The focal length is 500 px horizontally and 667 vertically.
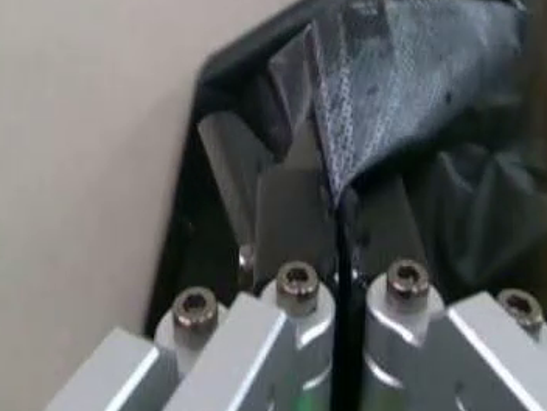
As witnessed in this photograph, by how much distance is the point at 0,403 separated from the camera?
0.35 metres

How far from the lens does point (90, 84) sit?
29.8 cm

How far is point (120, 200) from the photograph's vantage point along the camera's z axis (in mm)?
327

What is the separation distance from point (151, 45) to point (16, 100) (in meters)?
0.08

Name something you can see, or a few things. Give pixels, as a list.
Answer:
- pinched sheet (379, 86)

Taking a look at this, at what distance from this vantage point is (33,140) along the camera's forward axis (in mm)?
299

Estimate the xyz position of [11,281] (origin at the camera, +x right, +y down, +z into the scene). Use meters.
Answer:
(-0.165, 0.035, 0.323)

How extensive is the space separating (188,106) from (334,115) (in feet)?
0.71

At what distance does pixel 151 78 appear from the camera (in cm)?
30.8

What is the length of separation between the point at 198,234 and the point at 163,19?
0.329 feet

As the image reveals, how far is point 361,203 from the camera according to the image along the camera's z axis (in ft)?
0.38

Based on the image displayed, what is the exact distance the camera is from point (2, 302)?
1.069 feet

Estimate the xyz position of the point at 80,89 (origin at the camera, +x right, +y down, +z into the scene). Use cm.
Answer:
(-11.5, -5.2, 29.7)

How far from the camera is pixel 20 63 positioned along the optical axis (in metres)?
0.28

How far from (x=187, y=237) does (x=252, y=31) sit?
0.341ft
